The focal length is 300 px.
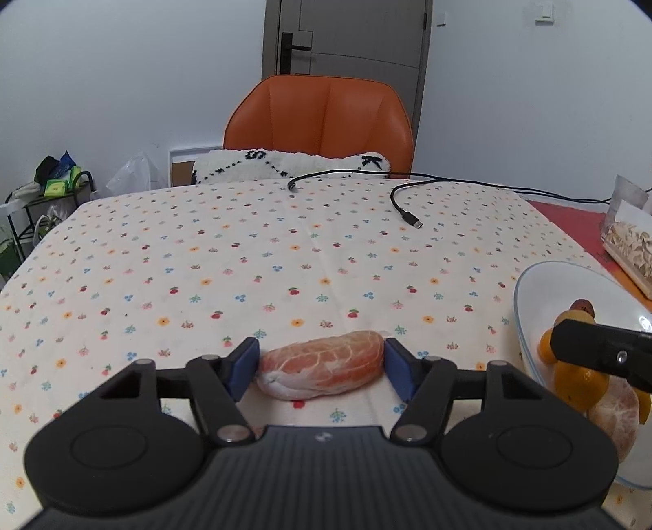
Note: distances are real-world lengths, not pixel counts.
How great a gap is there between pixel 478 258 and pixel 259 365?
0.227 m

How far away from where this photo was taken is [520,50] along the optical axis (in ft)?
2.342

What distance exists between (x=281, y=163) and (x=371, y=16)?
1226mm

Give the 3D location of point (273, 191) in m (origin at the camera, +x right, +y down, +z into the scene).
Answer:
(-0.061, -0.099, 0.360)

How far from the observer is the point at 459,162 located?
1253mm

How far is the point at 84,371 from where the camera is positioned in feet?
0.437

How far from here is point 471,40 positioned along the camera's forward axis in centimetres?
94.5

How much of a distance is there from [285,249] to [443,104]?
1.470 metres

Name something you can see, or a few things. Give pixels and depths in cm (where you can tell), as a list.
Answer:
- peeled pink pomelo segment (321, 363): 13.6 cm
- orange chair (320, 122): 73.1 cm
- snack bag (629, 241)
- white cushion (285, 164): 66.3 cm

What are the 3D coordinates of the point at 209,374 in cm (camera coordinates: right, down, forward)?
(-3.6, 3.2, 8.7)

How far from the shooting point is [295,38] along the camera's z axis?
115.8 cm

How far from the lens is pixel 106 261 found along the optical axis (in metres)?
0.221

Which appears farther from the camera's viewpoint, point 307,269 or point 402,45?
point 402,45

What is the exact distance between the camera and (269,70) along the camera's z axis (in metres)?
1.236

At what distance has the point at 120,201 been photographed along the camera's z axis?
0.327m

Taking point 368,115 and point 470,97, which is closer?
point 368,115

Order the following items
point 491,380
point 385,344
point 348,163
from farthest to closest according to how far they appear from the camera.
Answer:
point 348,163, point 385,344, point 491,380

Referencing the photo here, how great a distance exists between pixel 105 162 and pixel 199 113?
1.985ft
